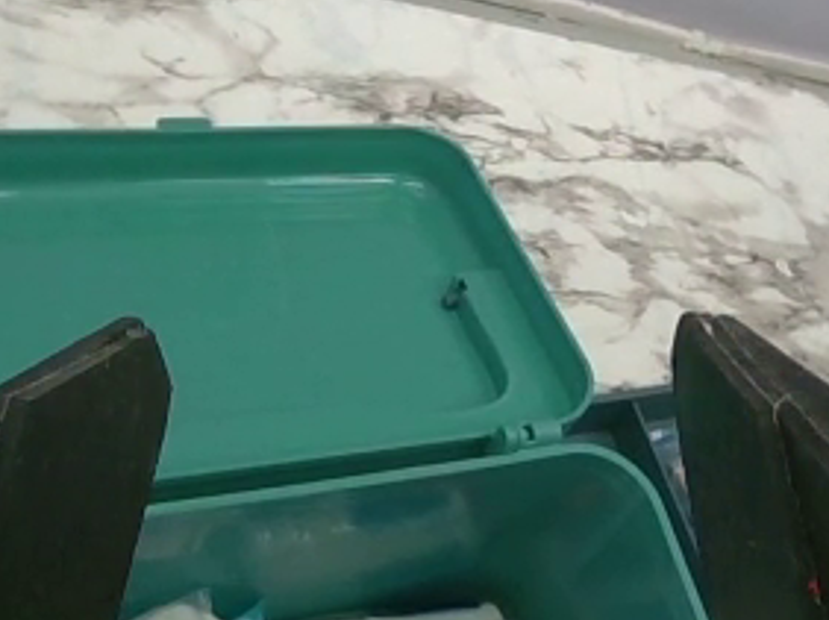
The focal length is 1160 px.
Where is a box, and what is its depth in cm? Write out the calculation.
Pixel: (380, 371)
Edge pixels: (265, 607), (486, 192)
Apparent size = √((486 - 265)² + (607 - 192)²) = 470 px
True size ≈ 17.0 cm
Distance = focal length · true size / apparent size = 1160 · 17.0 / 470 = 42.0 cm
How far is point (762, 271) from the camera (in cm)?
60.0
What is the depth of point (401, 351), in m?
0.40
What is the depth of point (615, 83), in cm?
65.9
